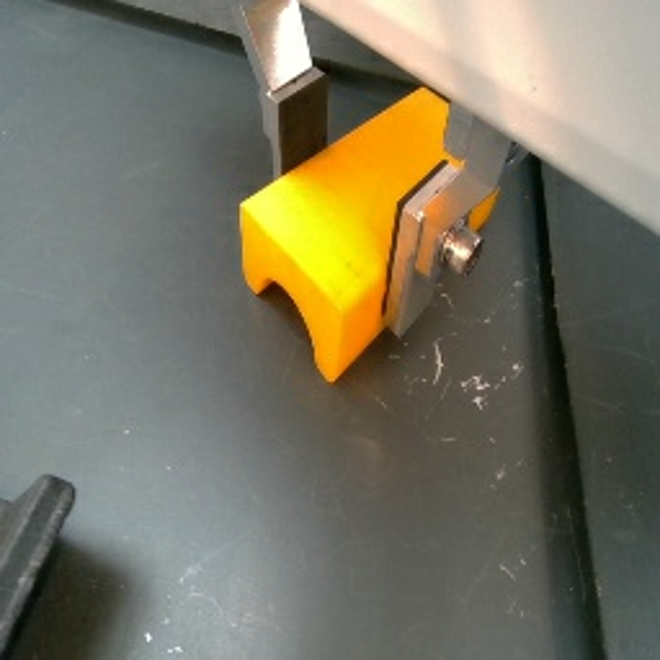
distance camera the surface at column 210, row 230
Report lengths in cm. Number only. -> 16.5
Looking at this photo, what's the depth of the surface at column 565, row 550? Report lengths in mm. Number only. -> 115
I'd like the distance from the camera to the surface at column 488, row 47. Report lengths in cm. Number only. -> 6.8
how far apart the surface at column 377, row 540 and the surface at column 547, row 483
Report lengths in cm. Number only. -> 5.7
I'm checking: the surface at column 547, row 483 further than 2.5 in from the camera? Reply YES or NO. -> YES
